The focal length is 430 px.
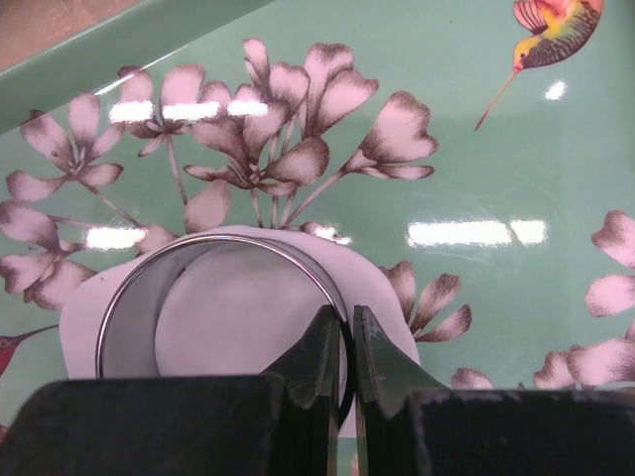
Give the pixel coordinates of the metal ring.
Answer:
[138,307]

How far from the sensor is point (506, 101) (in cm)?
15.7

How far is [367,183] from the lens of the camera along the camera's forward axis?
0.165 m

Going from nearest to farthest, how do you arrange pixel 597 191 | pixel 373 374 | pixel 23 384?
pixel 373 374, pixel 597 191, pixel 23 384

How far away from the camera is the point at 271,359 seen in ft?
0.538

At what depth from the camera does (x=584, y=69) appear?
0.502ft

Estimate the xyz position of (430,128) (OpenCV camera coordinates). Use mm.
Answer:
(43, -42, 161)

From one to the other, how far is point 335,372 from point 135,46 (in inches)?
6.05

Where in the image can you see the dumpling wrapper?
(213, 327)

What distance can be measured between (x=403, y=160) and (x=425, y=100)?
0.94 inches

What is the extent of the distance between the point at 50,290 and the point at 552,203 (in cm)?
20.1

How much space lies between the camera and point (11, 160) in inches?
7.24

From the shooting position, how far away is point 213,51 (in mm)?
171

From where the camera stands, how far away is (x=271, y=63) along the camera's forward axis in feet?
0.552

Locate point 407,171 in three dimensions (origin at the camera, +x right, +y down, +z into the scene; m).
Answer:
(0.035, -0.026, 0.163)

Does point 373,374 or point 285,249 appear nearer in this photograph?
point 373,374

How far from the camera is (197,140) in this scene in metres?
0.173

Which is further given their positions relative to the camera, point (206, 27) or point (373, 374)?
point (206, 27)

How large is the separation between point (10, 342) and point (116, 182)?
8.0 centimetres
